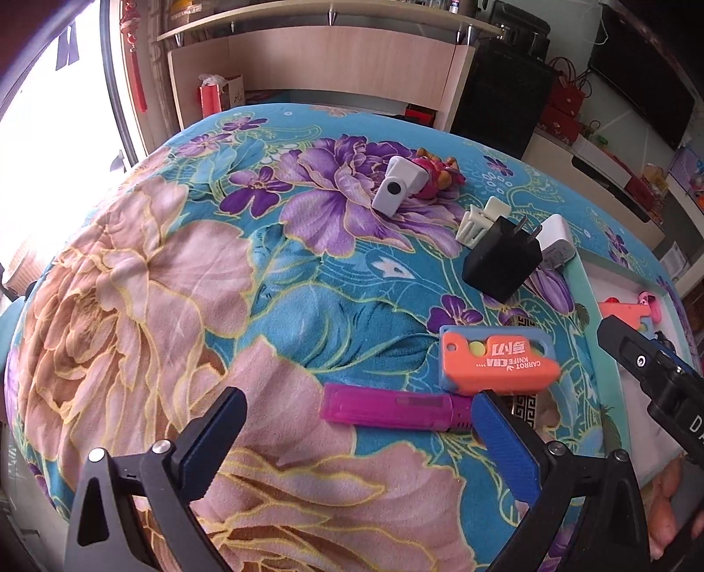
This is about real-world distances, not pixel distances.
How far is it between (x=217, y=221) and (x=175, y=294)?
0.072 m

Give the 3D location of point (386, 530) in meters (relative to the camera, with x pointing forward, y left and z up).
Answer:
(0.102, -0.014, -0.110)

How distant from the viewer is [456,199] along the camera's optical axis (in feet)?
0.813

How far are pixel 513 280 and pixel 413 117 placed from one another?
4.488 feet

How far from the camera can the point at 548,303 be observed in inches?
7.65

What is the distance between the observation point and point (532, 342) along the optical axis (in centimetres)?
13.1

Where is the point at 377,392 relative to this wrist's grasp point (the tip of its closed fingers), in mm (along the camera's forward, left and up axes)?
(2, -10, -7)

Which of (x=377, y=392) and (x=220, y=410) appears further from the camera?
(x=377, y=392)

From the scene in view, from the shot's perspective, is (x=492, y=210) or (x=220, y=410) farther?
(x=492, y=210)

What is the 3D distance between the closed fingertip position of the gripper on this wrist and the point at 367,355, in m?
0.022

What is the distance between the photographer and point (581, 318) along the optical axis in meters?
0.185

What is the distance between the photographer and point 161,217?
0.182m

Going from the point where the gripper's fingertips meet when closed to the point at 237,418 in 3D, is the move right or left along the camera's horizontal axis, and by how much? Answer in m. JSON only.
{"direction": "left", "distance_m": 0.050}

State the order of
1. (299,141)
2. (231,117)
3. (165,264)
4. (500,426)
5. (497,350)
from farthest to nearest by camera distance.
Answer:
1. (231,117)
2. (299,141)
3. (165,264)
4. (497,350)
5. (500,426)

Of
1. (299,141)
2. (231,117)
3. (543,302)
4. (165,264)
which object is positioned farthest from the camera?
(231,117)

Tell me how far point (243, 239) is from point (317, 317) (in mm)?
88

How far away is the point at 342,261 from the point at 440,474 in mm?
146

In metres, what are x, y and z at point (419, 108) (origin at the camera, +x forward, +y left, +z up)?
(1.107, -0.331, 1.066)

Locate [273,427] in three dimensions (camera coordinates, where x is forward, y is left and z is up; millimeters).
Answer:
(124, 43, -60)

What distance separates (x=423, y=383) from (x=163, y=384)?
153 millimetres

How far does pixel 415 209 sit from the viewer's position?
9.14 inches

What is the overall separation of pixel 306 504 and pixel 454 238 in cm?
21.8

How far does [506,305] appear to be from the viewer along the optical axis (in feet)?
0.616

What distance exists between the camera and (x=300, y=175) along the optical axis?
0.235 meters

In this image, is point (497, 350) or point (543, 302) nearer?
point (497, 350)

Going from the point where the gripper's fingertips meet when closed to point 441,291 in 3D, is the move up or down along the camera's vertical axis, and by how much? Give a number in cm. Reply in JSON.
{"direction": "up", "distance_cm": 4.8}

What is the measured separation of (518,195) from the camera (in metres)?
0.273
